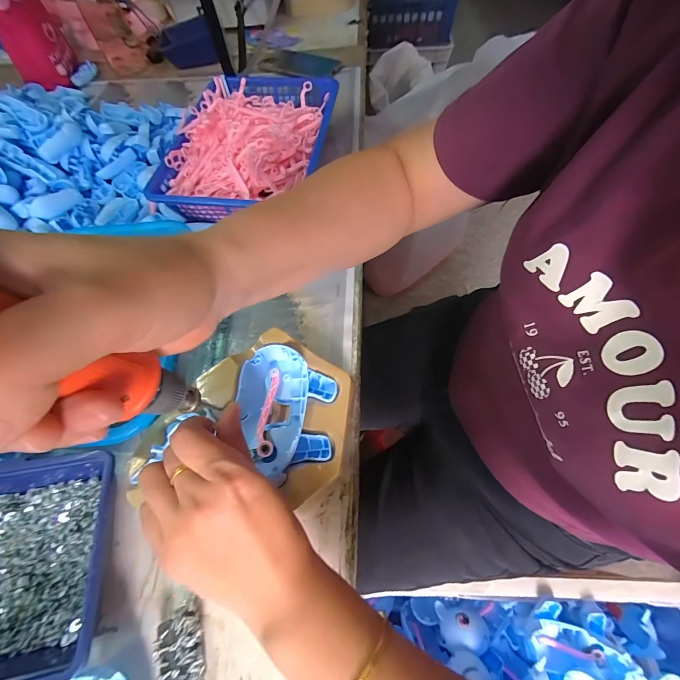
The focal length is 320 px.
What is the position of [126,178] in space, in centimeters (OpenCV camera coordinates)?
(-33.6, -25.2, 50.1)

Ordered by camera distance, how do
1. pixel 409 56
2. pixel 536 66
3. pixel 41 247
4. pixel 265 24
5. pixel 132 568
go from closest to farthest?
pixel 41 247, pixel 536 66, pixel 132 568, pixel 265 24, pixel 409 56

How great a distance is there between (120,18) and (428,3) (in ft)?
3.290

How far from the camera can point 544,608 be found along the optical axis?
1.520ft

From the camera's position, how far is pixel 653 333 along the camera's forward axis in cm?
17.2

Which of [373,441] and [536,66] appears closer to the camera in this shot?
[536,66]

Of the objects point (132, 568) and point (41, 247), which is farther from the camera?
point (132, 568)

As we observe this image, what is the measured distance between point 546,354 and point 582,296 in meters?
0.040

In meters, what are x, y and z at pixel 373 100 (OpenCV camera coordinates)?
(0.097, -0.712, 0.956)

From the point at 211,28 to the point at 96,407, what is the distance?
2.771 feet

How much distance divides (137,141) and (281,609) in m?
0.617

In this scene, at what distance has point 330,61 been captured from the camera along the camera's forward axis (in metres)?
0.689

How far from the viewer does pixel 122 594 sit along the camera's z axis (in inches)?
10.75

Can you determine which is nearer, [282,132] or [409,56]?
[282,132]

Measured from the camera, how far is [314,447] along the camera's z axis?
0.292m

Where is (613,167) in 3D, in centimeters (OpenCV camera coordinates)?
(14.4, -9.0, 17.1)

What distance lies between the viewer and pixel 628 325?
0.595 feet

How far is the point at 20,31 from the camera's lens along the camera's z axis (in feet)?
1.918

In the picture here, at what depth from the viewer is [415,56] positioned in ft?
3.469

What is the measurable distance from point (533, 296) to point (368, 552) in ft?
1.140

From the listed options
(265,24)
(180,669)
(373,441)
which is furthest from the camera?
(265,24)

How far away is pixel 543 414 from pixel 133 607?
0.353 meters

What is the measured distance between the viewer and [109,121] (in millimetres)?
523
